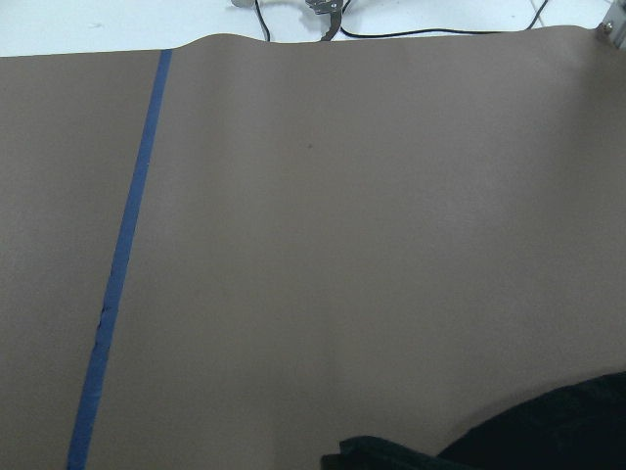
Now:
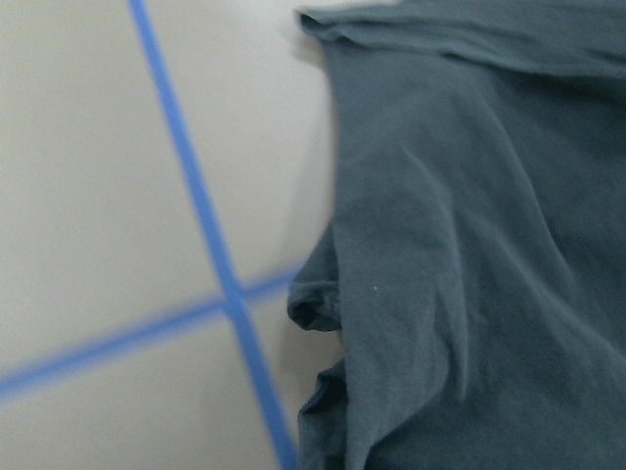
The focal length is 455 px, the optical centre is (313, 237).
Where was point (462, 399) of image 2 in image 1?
out of view
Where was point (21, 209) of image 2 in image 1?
out of view
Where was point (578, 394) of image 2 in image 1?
out of view
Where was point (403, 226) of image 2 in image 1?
out of view
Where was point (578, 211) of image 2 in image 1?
out of view
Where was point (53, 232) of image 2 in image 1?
out of view
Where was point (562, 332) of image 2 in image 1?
out of view
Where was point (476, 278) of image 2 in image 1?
out of view
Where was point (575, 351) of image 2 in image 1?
out of view
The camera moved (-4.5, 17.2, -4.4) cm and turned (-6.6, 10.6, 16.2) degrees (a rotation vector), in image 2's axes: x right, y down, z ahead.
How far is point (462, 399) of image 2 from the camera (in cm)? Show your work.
Same point in image 1: out of view, so can't triangulate
Depth ≈ 20.3 cm
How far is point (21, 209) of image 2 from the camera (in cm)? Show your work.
Same point in image 1: out of view, so can't triangulate
Depth ≈ 24.6 cm
